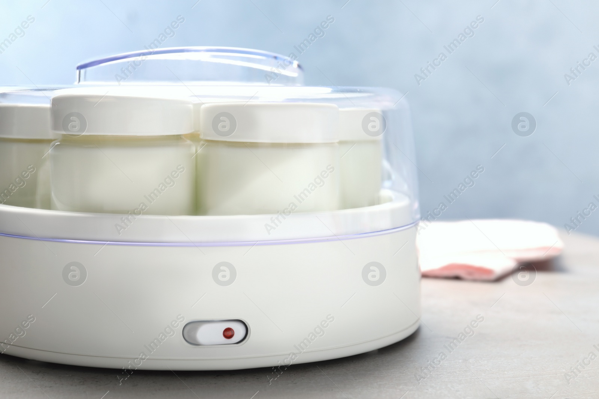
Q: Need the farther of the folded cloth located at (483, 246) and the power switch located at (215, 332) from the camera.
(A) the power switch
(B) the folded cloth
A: (B)
